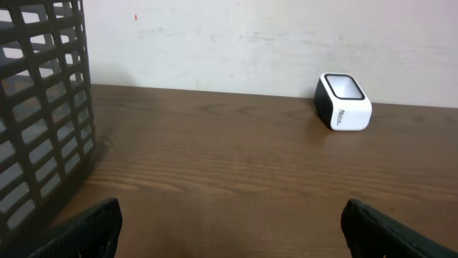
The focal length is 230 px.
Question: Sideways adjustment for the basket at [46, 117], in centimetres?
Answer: 17.4 centimetres left

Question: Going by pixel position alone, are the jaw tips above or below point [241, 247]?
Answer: above

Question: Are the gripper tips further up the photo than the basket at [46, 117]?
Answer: no

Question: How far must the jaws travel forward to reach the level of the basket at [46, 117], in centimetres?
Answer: 12.9 centimetres

